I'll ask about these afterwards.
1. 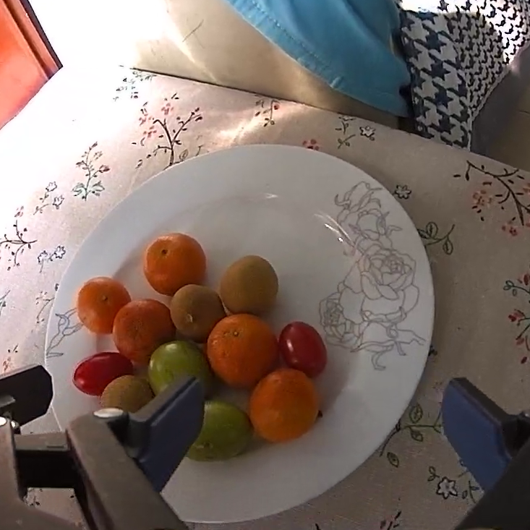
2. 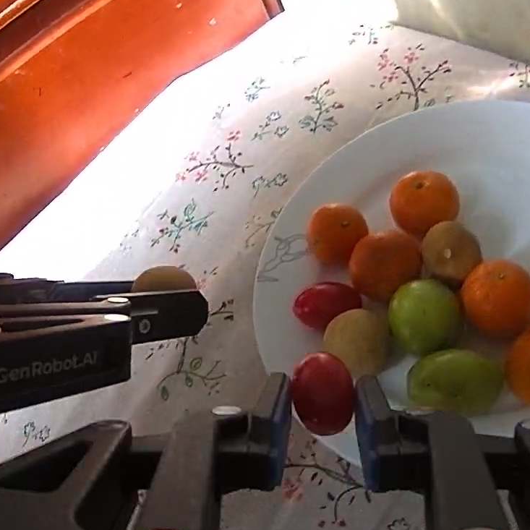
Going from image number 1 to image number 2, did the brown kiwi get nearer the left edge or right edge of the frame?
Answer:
right edge
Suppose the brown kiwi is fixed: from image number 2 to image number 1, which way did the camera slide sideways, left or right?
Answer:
right
